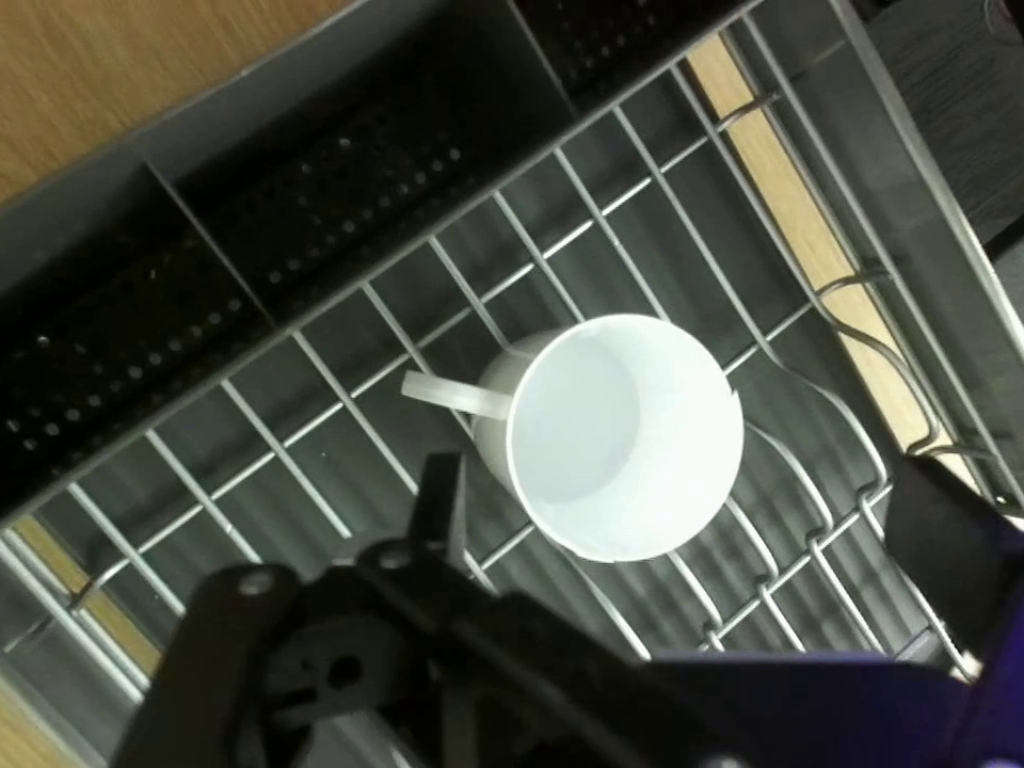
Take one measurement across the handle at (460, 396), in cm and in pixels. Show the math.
Real span ≈ 3.4 cm
Edges: (403, 381), (509, 409)
Span in pixels = √((509 − 403)² + (409 − 381)²) = 110 px
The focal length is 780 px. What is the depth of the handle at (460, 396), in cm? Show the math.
Distance = focal length × real span / span in pixels = 780 × 3.4 / 110 = 24.1 cm
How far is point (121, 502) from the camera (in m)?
0.283
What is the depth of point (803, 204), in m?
0.332
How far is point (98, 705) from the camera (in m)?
0.243
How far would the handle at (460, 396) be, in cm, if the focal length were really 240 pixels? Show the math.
Distance = focal length × real span / span in pixels = 240 × 3.4 / 110 = 7.4 cm
